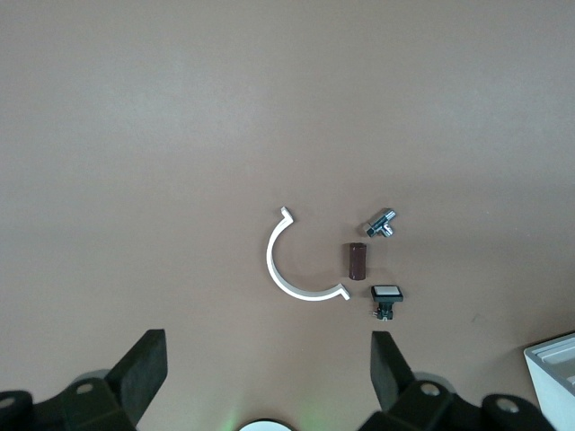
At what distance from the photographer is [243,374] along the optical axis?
26.90 inches

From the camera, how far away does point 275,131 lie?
57.8 centimetres

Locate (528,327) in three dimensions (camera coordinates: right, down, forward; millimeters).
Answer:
(445, 202, 645)

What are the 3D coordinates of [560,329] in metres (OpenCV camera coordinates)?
(0.503, 0.205, 0.644)

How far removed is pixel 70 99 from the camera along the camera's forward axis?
22.69 inches

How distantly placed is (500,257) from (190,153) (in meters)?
0.573

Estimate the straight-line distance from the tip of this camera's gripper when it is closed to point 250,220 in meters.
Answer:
0.457

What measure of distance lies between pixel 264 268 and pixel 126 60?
416mm

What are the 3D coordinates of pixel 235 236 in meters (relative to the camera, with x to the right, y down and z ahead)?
(-0.097, 0.031, 0.621)

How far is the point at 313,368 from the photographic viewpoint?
0.676 metres

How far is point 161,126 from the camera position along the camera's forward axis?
22.91 inches

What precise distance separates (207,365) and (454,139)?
614mm

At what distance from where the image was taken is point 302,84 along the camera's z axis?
0.561 meters

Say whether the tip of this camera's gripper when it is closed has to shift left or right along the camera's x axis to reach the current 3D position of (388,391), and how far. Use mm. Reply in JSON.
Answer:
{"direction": "right", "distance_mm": 46}

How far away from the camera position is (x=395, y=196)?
59.6 centimetres

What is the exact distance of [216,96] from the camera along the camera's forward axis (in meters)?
0.569

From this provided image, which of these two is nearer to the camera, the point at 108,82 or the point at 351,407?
the point at 108,82

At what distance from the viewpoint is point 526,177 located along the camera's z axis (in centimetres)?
58.3

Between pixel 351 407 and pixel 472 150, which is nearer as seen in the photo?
pixel 472 150

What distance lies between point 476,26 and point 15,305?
949 mm

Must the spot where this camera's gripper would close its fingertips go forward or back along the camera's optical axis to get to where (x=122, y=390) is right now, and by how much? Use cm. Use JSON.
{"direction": "back", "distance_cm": 5.0}

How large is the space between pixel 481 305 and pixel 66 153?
0.787m

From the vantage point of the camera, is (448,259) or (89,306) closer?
(448,259)

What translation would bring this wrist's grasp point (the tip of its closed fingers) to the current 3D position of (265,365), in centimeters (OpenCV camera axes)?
(-3.8, 22.4, 51.3)

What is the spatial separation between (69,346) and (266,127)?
1.881 ft
